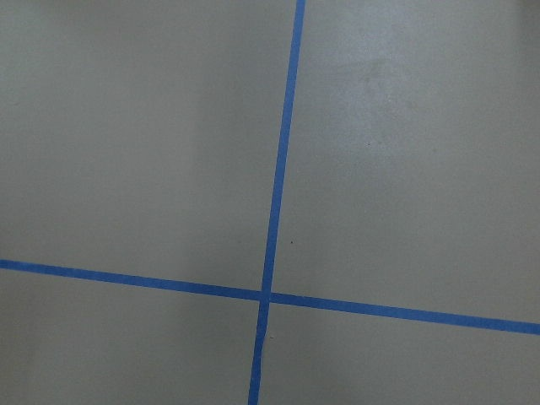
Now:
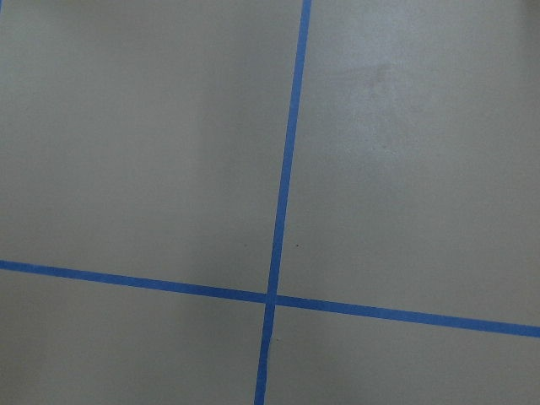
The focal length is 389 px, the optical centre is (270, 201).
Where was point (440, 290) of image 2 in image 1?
[436, 287]
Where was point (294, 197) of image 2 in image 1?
[288, 194]
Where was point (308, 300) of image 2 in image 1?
[302, 298]
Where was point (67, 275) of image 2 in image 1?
[59, 273]
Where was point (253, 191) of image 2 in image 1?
[247, 188]
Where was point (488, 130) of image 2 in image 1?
[484, 125]
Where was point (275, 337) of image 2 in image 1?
[269, 335]
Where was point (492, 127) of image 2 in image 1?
[488, 122]
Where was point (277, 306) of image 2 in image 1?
[271, 304]
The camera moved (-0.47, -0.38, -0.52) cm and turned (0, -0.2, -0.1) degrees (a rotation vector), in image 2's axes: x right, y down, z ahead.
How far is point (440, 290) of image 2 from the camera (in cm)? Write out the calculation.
In image 1: (436, 287)
Lens distortion: small
Without the rotation = (436, 287) rotated by (0, 0.2, 0.1) degrees = (437, 287)
Disparity in x = 437 − 440 = -3 px, too small to triangulate
Estimated depth ≈ 38.1 cm
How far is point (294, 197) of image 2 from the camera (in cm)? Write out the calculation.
In image 1: (288, 194)
Lens distortion: small
Without the rotation = (288, 194) rotated by (0, 0.2, 0.1) degrees = (289, 194)
Disparity in x = 289 − 294 = -5 px, too small to triangulate
Estimated depth ≈ 41.5 cm
